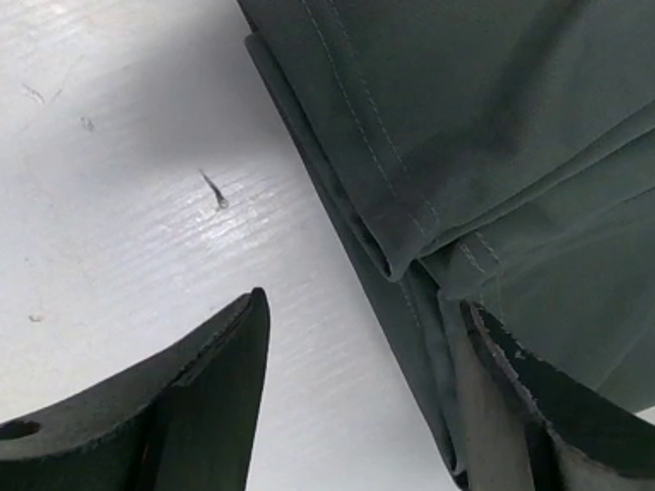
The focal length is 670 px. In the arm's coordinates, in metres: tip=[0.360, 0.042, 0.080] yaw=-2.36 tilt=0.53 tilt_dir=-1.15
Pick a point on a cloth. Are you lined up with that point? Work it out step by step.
Cloth: pixel (601, 82)
Going straight down, the gripper lands at: (327, 212)
Error right in the picture ≈ 0.085 m
Error up in the picture ≈ 0.039 m
Picture right, in the arm's axes = (cos(yaw), sin(yaw)) = (cos(-2.36), sin(-2.36)) = (-0.710, -0.704)
Picture up, in the arm's axes = (-sin(yaw), cos(yaw)) = (0.704, -0.710)
Move = error right × picture right + error up × picture up = 0.085 × (-0.710, -0.704) + 0.039 × (0.704, -0.710) = (-0.033, -0.088) m
Goal = tip + move = (0.360, 0.042) + (-0.033, -0.088) = (0.327, -0.046) m
Distance to move = √((-0.033)² + (-0.088)²) = 0.094 m
Lined up (within 0.02 m)? 0.094 ≥ 0.02, so no
